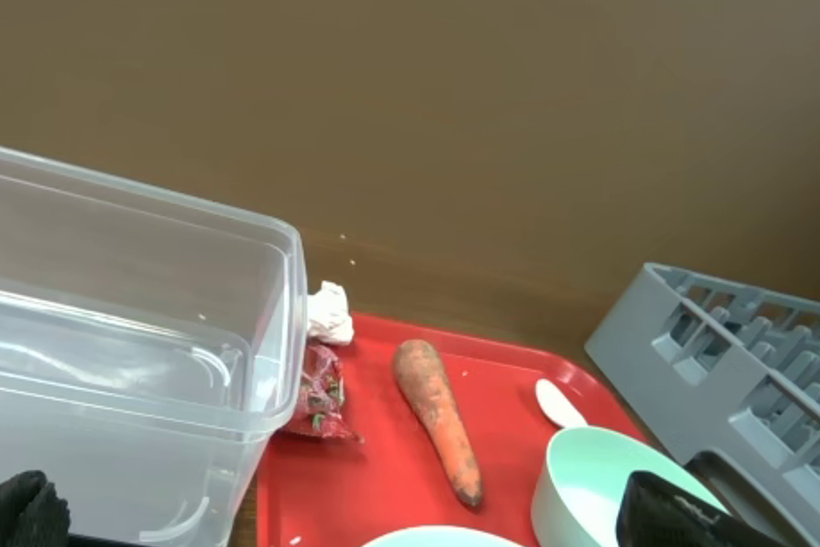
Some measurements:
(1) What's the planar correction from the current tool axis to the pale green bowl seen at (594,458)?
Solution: 0.163 meters to the right, 0.185 meters down
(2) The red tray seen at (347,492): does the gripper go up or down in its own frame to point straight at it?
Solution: down
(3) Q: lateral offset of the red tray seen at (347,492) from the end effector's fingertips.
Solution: 0.004 meters to the right
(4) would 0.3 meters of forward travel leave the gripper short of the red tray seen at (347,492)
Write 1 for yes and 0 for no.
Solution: 0
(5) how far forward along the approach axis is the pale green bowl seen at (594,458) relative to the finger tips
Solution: 0.216 meters
